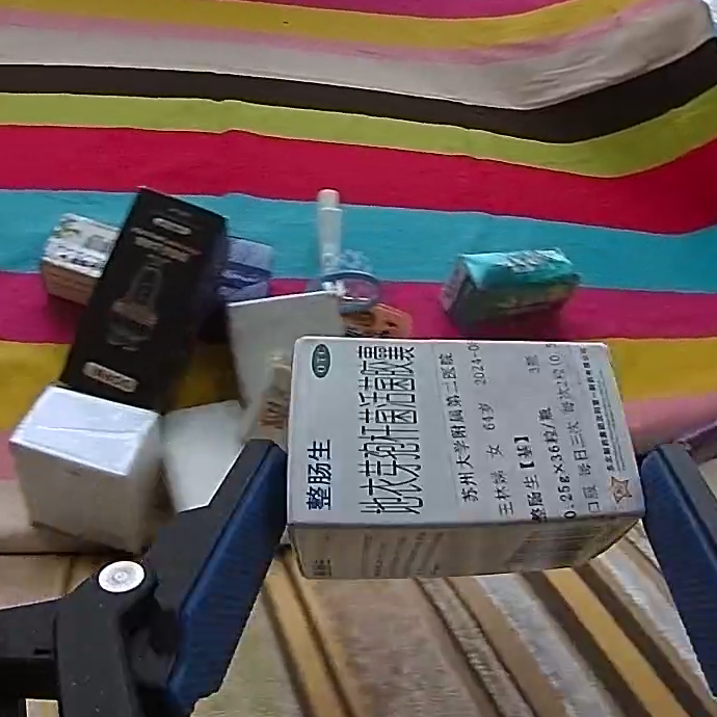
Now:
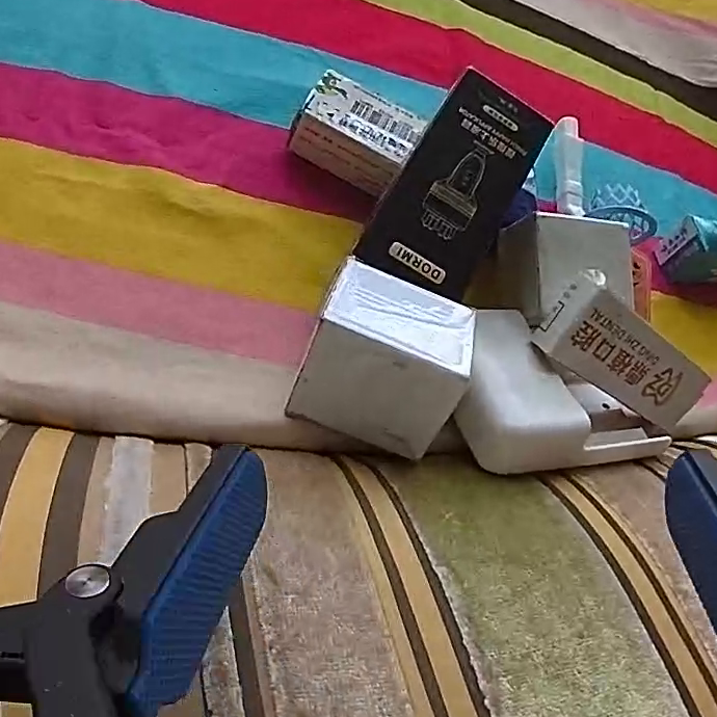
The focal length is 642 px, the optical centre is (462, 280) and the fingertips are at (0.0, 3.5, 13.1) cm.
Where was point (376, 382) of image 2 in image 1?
[72, 490]
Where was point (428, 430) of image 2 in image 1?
[130, 526]
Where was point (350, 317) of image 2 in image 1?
[36, 439]
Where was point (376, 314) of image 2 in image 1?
[60, 432]
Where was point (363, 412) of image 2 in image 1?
[79, 516]
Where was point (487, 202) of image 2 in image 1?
[174, 306]
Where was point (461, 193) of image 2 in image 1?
[141, 306]
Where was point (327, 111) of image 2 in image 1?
[62, 253]
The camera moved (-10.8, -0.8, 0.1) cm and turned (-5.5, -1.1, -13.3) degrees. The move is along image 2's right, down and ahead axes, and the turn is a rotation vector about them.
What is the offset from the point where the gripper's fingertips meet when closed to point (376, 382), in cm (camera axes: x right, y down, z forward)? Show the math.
Match in image 1: (72, 490)
Lens distortion: too large to triangulate
Depth by eye ≈ 17.5 cm
Right of the camera = (x − centre x) × depth ÷ focal length = (376 − 462) × 17.5 ÷ 642 = -2.3 cm
Down from the camera = (y − centre y) × depth ÷ focal length = (382 − 280) × 17.5 ÷ 642 = 2.8 cm
From the fingertips = (right, down, depth) − fingertips = (-2.3, 2.8, 17.5) − (0.0, 3.5, 13.1) = (-2.3, -0.7, 4.4) cm
Would the fingertips close on that exact spot? no
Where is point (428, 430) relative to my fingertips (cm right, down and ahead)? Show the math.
Match in image 1: (130, 526)
Lens distortion: too large to triangulate
Depth by eye ≈ 18.1 cm
Right of the camera = (x − centre x) × depth ÷ focal length = (428 − 462) × 18.1 ÷ 642 = -1.0 cm
Down from the camera = (y − centre y) × depth ÷ focal length = (430 − 280) × 18.1 ÷ 642 = 4.2 cm
From the fingertips = (right, down, depth) − fingertips = (-1.0, 4.2, 18.1) − (0.0, 3.5, 13.1) = (-1.0, 0.7, 5.0) cm
Would the fingertips close on that exact spot? no
